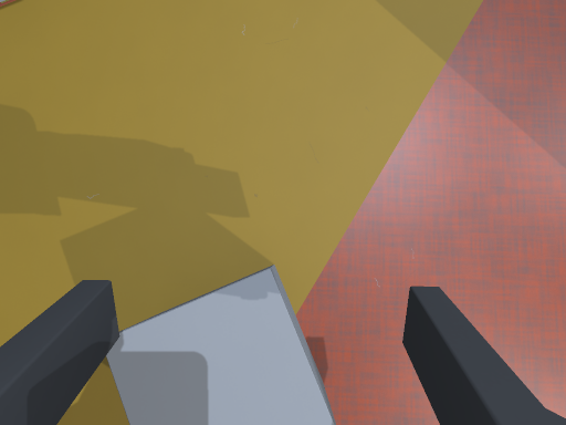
depth at the block at column 221, row 361 ... 0.119 metres
Euclidean distance the spot at pixel column 61, row 136 to the block at column 221, row 361 ... 0.153 metres
depth to the spot at pixel column 95, row 14 ... 0.202 metres
the spot at pixel column 95, row 14–the spot at pixel column 312, row 153 distance ... 0.145 metres
viewer distance to the spot at pixel column 312, row 153 ... 0.191 metres
the spot at pixel column 537, row 34 depth from viewpoint ... 0.200 metres
the spot at pixel column 223, row 137 depth value ... 0.193 metres
